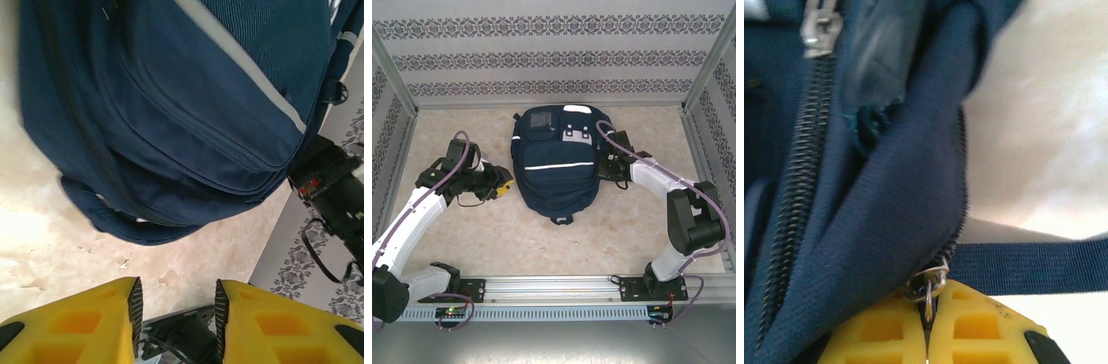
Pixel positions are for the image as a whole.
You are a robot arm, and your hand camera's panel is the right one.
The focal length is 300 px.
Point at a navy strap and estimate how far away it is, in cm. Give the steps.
Location: (1063, 265)
Opposite edges: (1058, 243), (1061, 293)
Span in the image = √((1061 − 1058)² + (293 − 243)²) = 50 px
Physical span ≈ 2.4 cm
Distance = focal length × physical span / span in the image = 300 × 2.4 / 50 = 14.4 cm
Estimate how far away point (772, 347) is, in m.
0.06
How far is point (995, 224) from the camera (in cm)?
15.4
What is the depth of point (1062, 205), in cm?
14.7
